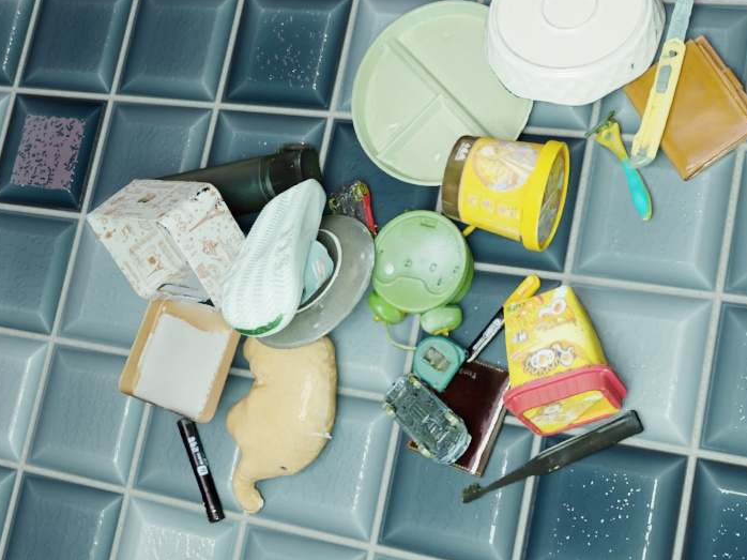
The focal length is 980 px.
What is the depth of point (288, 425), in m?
1.082
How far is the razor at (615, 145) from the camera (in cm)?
107.9
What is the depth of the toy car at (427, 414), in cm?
107.5
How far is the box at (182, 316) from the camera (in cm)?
113.4
